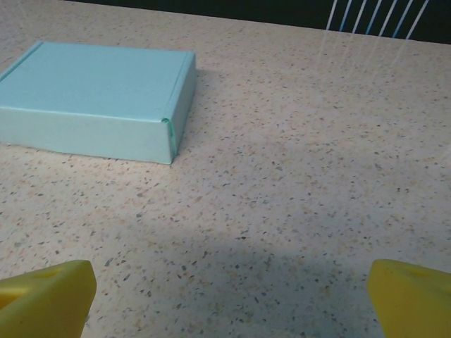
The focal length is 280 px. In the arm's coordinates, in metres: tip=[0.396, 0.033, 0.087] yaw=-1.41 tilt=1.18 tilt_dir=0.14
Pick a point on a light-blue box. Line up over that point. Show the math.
Light-blue box: at (116, 102)
Spot straight below the gripper: (223, 326)
Error right in the picture: about -0.083 m
Error up in the picture: about 0.142 m
Picture right, in the arm's axes = (cos(yaw), sin(yaw)) = (cos(-1.41), sin(-1.41)) = (0.160, -0.987)
Picture up, in the arm's axes = (-sin(yaw), cos(yaw)) = (0.987, 0.160)
Move = error right * picture right + error up * picture up = -0.083 * (0.160, -0.987) + 0.142 * (0.987, 0.160) = (0.127, 0.105) m
New position = tip + move = (0.396, 0.033) + (0.127, 0.105) = (0.523, 0.138) m
Distance to move = sqrt(0.127^2 + 0.105^2) = 0.165 m
Lined up before the move (within 0.02 m)? 0.165 >= 0.02, so no
